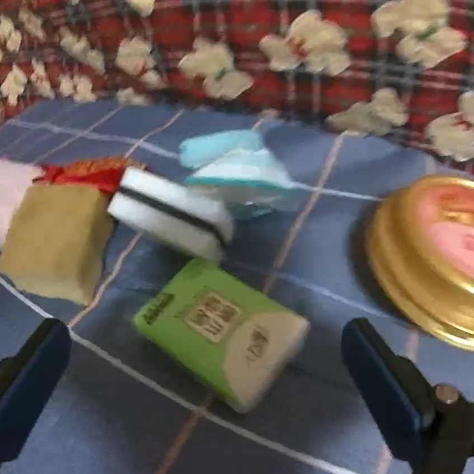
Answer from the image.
Please report the distance between the lens and the green tissue pack at pixel 220,331. In inches, please. Just the number.
5.8

How wide is the green tissue pack at pixel 220,331 from the gripper's point of view? In inches, please. Just the number.
1.9

Can you measure the green tissue pack at pixel 220,331 to the light blue cloth at pixel 237,168? In inches, please. Just the number.
3.0

Checking: how far is the light blue cloth at pixel 237,168 from my camera right now? In inches, please. Just the number.
6.4

How far does the pink lid at pixel 461,264 lie from the point of view of this shot? In inches, please. Just the number.
5.0

